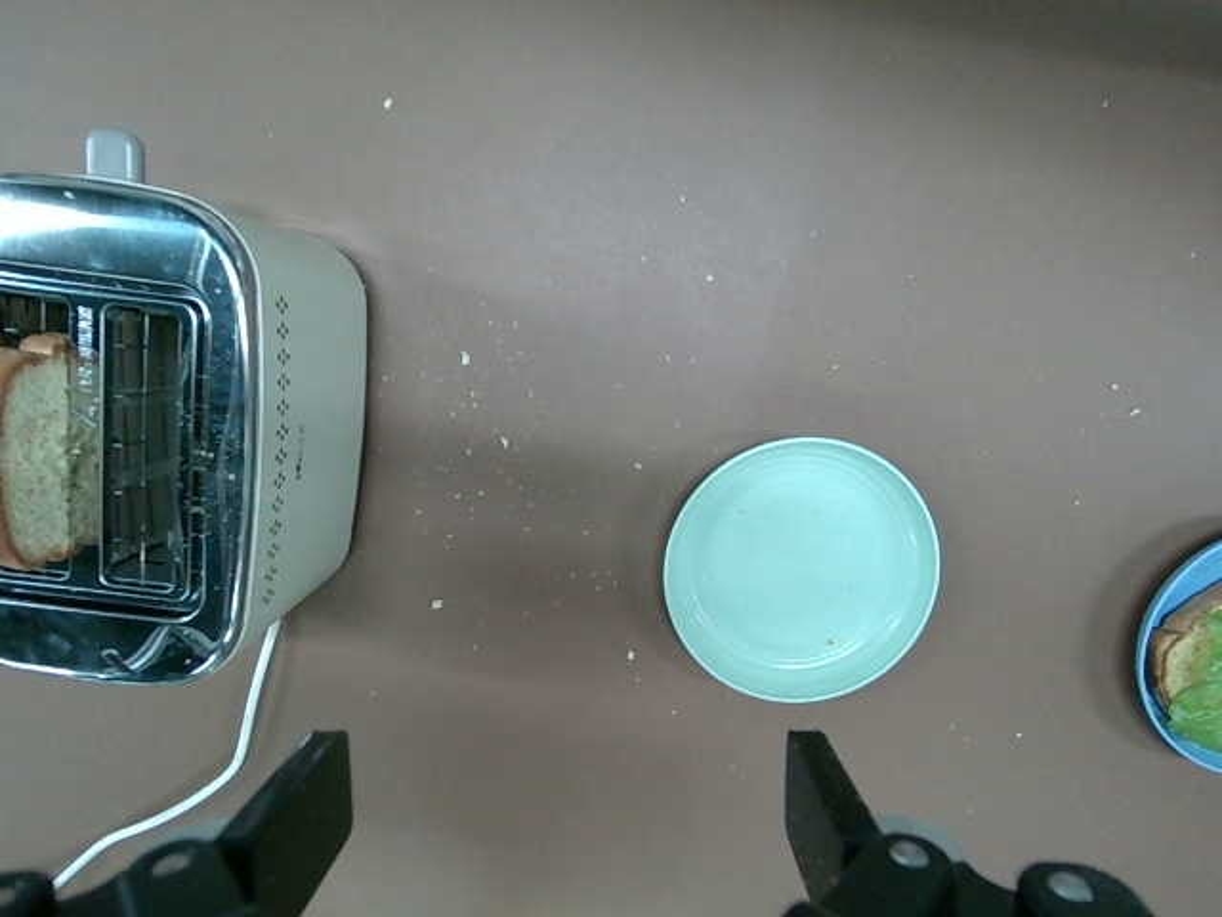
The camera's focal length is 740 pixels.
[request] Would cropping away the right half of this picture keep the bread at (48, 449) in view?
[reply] Yes.
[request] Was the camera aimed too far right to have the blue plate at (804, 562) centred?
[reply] No.
